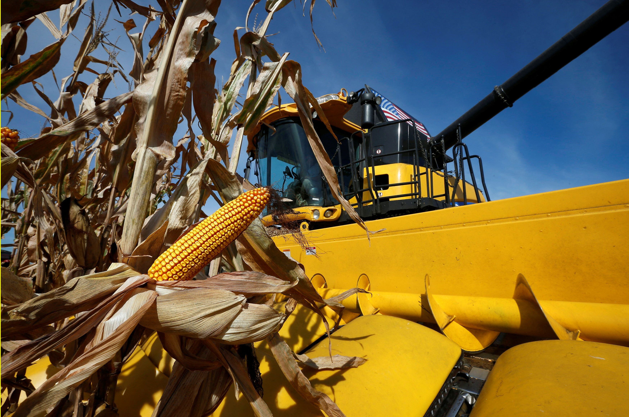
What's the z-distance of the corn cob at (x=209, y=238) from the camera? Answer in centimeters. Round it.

42 cm, roughly.

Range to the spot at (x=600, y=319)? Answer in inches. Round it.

22 in from the camera.

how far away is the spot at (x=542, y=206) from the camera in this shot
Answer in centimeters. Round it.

Its depth is about 63 cm.

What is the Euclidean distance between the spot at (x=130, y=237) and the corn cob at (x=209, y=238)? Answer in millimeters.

Roughly 95 mm.

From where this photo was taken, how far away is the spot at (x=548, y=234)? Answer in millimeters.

617 mm, roughly.

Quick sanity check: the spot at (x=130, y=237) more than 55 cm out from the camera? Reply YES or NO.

NO

